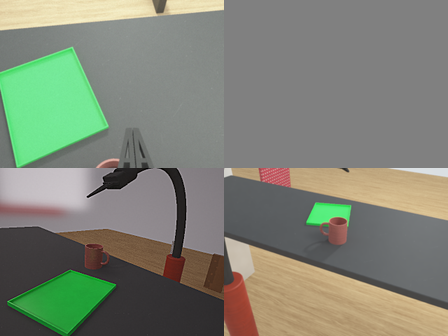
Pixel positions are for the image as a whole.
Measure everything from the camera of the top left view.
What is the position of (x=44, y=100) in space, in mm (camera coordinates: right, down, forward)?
(-150, 37, 436)

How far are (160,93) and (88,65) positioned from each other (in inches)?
7.23

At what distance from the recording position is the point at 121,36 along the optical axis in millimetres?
523

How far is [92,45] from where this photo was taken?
0.51 m

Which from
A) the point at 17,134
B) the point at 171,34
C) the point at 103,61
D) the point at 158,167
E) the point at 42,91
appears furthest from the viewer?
the point at 171,34

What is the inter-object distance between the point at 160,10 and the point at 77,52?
1461mm

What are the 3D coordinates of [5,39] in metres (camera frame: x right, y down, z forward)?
(-0.280, -0.119, 0.524)

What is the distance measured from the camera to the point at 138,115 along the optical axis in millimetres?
421

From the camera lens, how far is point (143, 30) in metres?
0.53

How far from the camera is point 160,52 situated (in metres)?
0.50

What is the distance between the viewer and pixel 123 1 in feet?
6.08

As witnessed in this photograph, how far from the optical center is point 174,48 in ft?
1.65

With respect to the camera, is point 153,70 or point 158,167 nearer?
point 158,167

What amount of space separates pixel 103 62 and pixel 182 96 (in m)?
0.20

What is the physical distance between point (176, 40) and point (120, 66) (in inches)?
6.60

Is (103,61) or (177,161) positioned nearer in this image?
(177,161)

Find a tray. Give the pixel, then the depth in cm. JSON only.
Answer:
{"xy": [49, 106], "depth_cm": 43.0}

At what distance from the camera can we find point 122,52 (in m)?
0.50
